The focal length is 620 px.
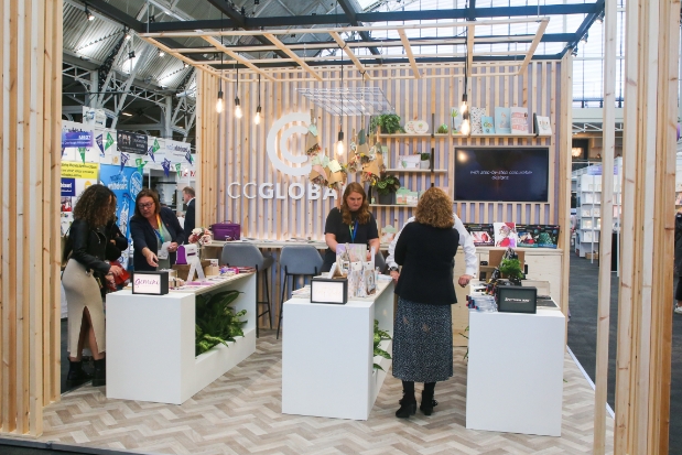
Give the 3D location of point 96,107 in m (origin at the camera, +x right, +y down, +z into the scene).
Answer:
(-5.52, -2.71, 14.05)

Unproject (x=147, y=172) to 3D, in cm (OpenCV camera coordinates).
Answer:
(-382, -109, 1229)

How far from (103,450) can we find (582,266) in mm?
13107

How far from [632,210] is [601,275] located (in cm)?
32

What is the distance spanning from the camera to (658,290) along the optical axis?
2752 millimetres

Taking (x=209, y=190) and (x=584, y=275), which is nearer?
(x=209, y=190)

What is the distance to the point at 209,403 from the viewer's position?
14.6 feet

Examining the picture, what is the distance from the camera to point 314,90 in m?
6.21

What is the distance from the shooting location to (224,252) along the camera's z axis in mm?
6450

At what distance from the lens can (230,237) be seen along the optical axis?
273 inches

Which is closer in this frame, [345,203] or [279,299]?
[345,203]

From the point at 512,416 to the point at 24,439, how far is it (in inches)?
117

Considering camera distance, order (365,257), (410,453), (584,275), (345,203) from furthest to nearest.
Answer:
(584,275), (345,203), (365,257), (410,453)

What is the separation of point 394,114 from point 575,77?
1647 centimetres

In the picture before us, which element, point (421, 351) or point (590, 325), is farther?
point (590, 325)

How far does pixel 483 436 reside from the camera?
12.8ft

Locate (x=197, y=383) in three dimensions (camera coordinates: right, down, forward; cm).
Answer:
(-108, 118, 471)

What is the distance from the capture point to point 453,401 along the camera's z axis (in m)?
4.63

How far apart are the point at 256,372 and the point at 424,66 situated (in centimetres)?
370

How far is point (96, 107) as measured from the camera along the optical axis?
14045 millimetres

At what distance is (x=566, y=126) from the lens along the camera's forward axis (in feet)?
20.5

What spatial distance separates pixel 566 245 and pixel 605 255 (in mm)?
3502

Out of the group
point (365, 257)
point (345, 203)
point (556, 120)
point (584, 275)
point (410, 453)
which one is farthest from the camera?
point (584, 275)
